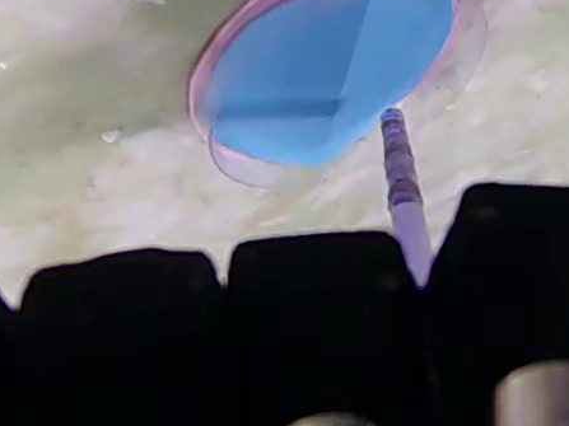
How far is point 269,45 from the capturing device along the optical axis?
18.1 centimetres

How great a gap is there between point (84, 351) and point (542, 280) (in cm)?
4.2

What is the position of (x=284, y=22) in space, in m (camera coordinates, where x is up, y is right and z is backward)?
(0.049, 0.000, -0.176)

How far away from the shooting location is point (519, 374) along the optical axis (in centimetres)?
5.8

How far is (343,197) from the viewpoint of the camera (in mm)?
286

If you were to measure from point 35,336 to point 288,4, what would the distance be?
0.408ft

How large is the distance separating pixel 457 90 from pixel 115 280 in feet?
0.665

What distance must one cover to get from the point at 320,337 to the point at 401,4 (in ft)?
0.481

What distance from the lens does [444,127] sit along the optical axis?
0.882 feet

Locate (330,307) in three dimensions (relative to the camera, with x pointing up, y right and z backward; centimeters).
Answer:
(-0.9, 0.4, -6.5)

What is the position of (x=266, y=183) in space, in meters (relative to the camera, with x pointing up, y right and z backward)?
(0.011, -0.006, -0.248)

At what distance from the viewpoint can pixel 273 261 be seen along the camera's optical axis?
0.070 metres

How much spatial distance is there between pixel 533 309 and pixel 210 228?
20.6cm

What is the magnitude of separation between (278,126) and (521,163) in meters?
0.170

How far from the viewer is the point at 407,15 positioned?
193 mm

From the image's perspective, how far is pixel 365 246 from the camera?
71mm

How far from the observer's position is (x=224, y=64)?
0.594ft

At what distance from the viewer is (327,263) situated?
6.9 cm
